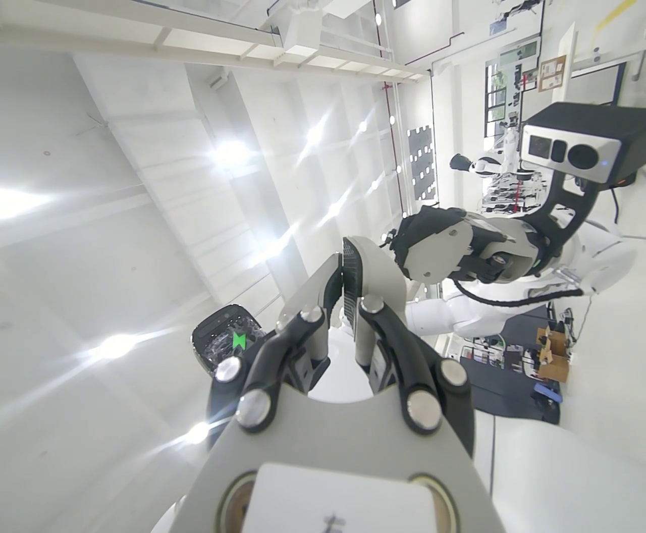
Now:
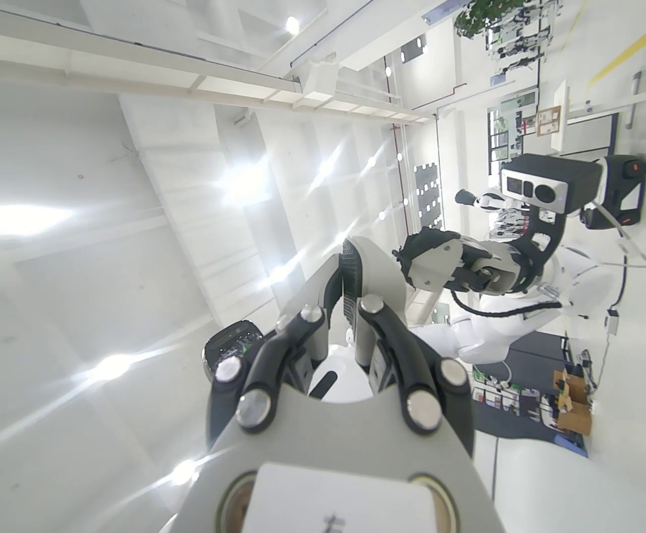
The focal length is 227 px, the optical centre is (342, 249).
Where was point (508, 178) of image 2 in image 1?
[532, 138]
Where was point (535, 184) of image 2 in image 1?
[570, 145]
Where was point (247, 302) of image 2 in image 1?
[244, 278]
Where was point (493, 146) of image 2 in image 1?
[490, 105]
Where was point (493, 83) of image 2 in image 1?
[493, 32]
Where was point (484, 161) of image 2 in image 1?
[480, 122]
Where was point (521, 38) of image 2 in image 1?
out of view
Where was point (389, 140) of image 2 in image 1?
[381, 101]
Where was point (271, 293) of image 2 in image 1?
[267, 268]
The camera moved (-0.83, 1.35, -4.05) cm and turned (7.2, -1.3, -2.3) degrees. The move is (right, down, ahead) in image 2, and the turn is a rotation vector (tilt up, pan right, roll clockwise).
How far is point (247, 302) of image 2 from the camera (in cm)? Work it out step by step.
Match in image 1: (244, 278)
Lens distortion: small
Corrected for the turn = (244, 278) rotated by (-7.2, 1.3, 2.3) degrees = (246, 303)
Disparity in x = 246 - 247 = -1 px, too small to triangulate
Estimated depth: about 318.3 cm
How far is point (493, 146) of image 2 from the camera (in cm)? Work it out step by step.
Match in image 1: (490, 105)
Lens distortion: small
Corrected for the turn = (490, 105) rotated by (-7.2, 1.3, 2.3) degrees = (492, 146)
Disparity in x = 492 - 493 = -1 px, too small to triangulate
Estimated depth: about 555.8 cm
